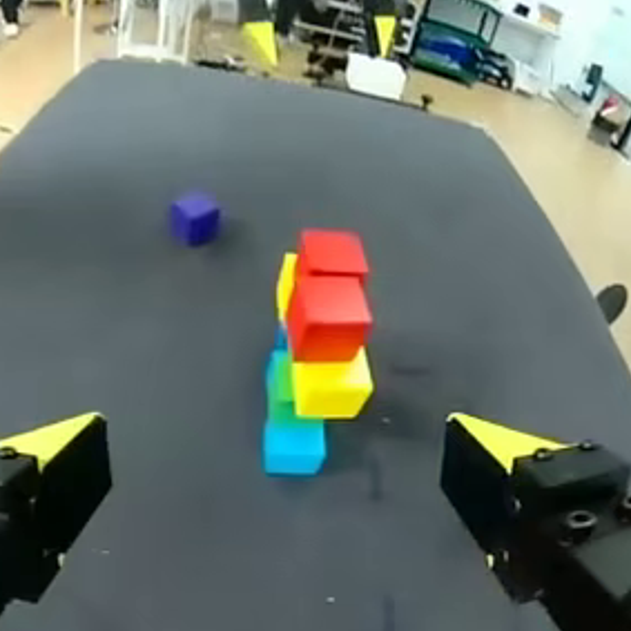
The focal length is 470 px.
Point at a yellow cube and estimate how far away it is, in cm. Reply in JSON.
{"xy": [331, 393], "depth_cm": 21.4}
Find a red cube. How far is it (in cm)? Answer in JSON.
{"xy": [331, 322], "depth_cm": 20.0}
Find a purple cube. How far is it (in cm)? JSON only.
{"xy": [192, 210], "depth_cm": 38.2}
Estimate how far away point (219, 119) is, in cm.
57.8
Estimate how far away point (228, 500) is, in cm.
23.9
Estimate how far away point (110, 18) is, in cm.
329.0
